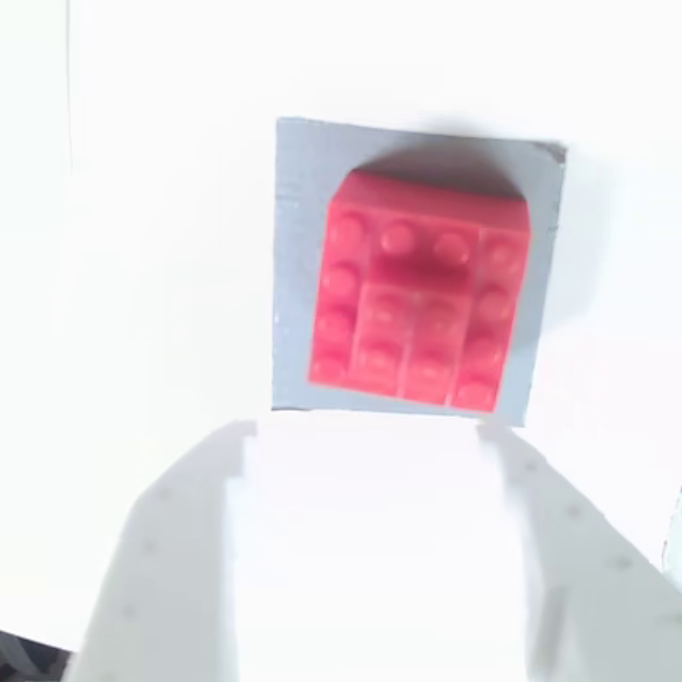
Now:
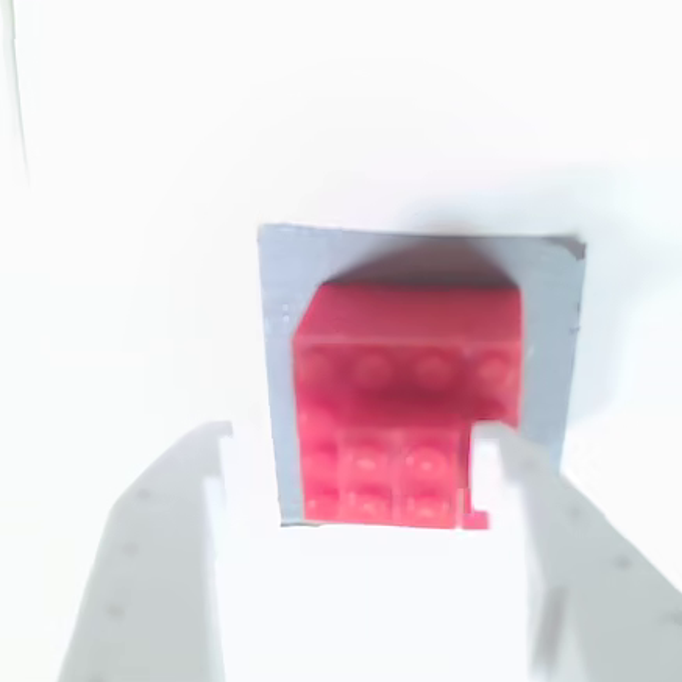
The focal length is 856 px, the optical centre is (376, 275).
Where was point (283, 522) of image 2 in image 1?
[274, 405]
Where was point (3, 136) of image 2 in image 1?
[51, 31]
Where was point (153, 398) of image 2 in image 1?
[164, 280]
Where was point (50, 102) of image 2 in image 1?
[99, 1]
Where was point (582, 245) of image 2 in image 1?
[563, 150]
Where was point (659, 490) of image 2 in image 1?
[626, 393]
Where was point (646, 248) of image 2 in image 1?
[620, 159]
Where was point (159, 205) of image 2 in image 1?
[191, 96]
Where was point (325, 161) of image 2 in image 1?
[343, 64]
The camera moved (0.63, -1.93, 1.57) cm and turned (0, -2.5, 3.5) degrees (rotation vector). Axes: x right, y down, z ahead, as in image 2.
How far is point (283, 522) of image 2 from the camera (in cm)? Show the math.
Same point in image 1: (274, 405)
Lens distortion: too large to triangulate
Estimated depth: about 15.6 cm
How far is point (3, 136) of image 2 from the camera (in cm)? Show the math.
Same point in image 1: (51, 31)
Lens distortion: too large to triangulate
Estimated depth: about 13.5 cm
